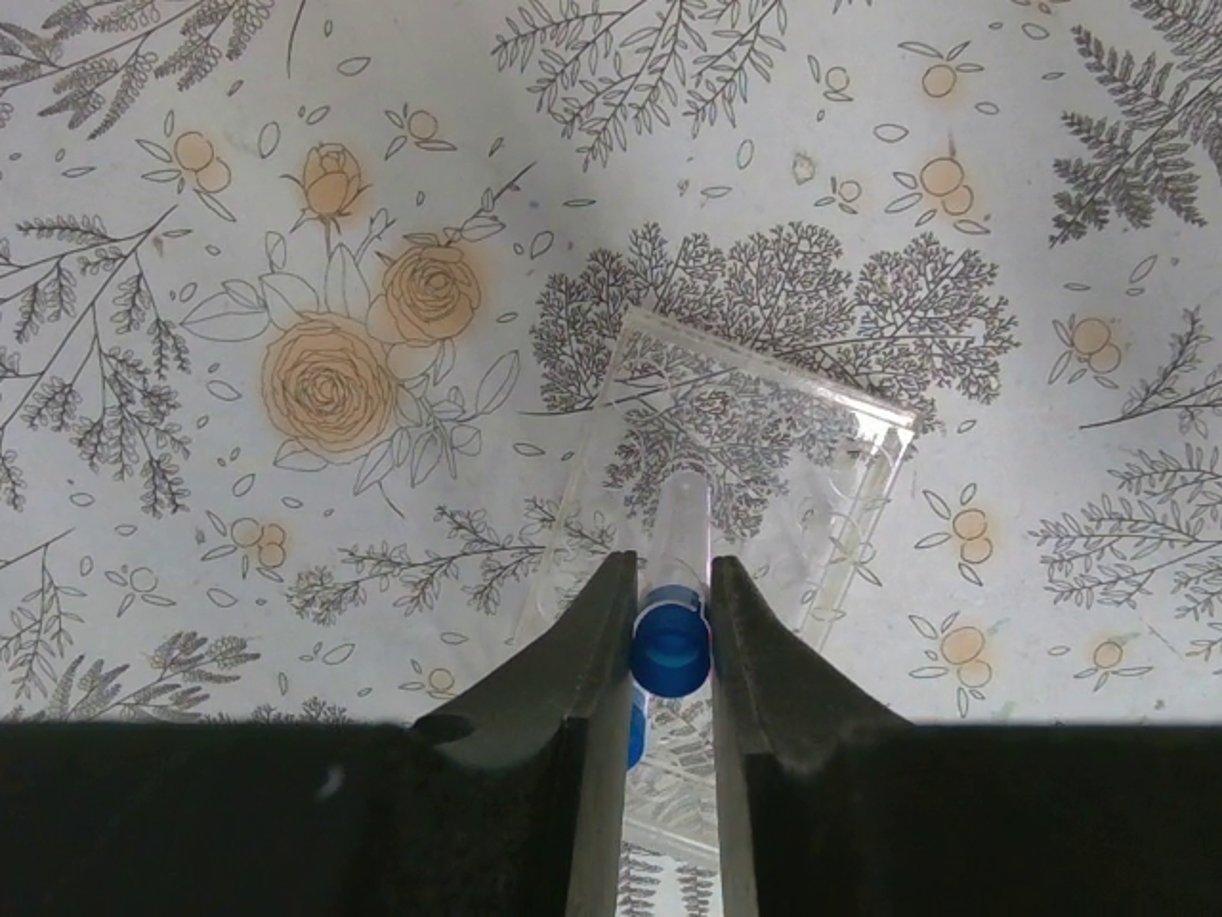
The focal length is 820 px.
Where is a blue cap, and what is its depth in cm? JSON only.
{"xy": [669, 635], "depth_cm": 12.1}
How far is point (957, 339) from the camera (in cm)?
22.5
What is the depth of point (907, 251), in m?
0.221
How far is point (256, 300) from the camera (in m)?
0.229
